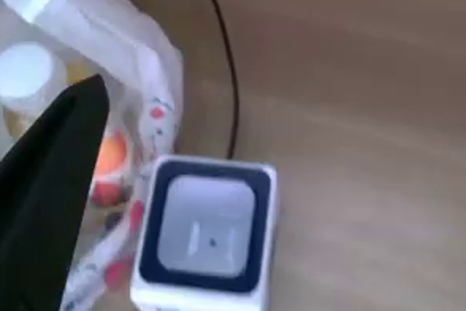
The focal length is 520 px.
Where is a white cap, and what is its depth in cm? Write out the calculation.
Pixel: (27, 69)
Opposite edges: (2, 102), (51, 52)
Span in pixels = √((51 − 2)² + (102 − 52)²) = 70 px
Physical span ≈ 4.4 cm
Depth = focal length × physical span / span in pixels = 520 × 4.4 / 70 = 32.7 cm
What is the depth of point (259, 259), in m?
0.366
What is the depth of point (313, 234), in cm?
43.4
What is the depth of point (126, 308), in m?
0.402
